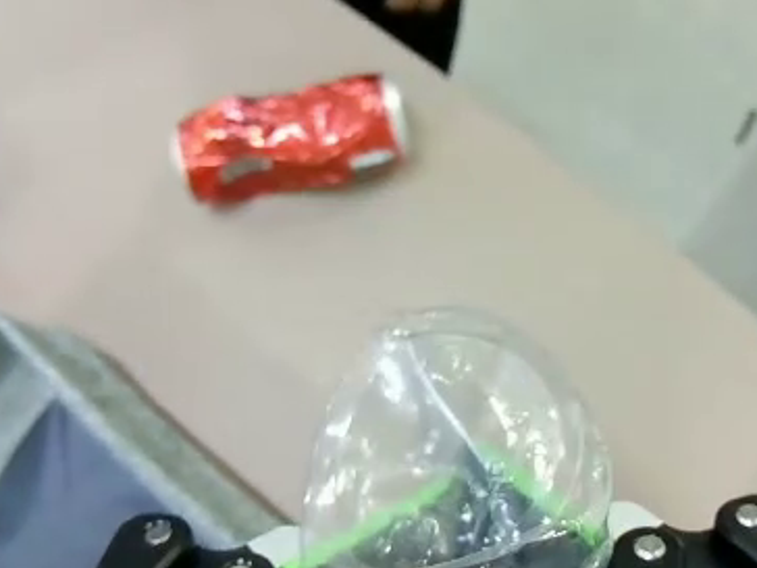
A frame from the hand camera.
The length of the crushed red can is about 125 mm.
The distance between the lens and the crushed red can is 405 mm.
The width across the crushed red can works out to 55 mm.
